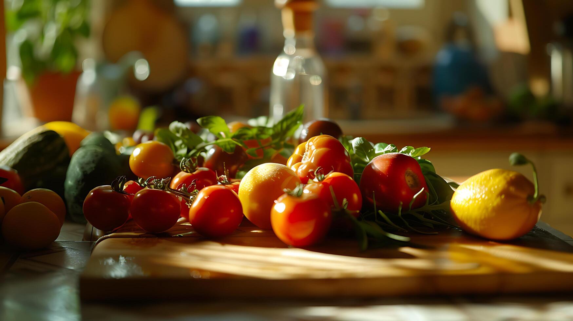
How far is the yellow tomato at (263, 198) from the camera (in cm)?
69.9
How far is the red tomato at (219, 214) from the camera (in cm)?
66.8
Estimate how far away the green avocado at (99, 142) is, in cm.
91.5
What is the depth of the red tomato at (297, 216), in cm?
61.8
